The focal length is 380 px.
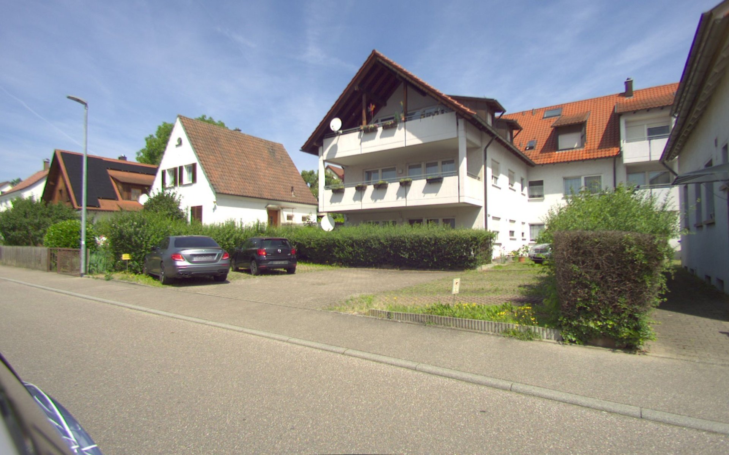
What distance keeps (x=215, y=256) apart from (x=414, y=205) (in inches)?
356

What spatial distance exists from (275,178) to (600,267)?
25.6m

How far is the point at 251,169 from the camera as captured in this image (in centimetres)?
2690

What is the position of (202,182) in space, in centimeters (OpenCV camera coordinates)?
(-967, -265, 2337)

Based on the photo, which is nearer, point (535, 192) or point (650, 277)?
point (650, 277)

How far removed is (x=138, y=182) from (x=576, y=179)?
128 ft

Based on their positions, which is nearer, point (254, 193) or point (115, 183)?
point (254, 193)

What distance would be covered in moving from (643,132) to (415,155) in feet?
47.2

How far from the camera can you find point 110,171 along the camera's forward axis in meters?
38.3

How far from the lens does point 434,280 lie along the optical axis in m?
11.9

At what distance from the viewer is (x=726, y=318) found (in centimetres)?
573

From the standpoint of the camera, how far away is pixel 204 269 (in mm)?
10965

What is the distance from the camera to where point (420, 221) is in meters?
19.6

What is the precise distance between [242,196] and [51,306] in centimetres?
1599

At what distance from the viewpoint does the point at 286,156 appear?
104 feet

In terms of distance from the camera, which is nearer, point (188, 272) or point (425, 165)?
point (188, 272)

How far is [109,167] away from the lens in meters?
38.5

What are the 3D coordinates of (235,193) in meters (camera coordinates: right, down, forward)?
(-7.70, -1.96, 23.57)

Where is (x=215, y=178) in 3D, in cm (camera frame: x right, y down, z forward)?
(-886, -284, 2331)

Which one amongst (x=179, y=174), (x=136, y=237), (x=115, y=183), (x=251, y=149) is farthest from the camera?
(x=115, y=183)

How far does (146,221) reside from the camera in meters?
14.4

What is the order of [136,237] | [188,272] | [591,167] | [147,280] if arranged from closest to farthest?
1. [188,272]
2. [147,280]
3. [136,237]
4. [591,167]

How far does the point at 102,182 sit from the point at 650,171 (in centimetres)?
4399
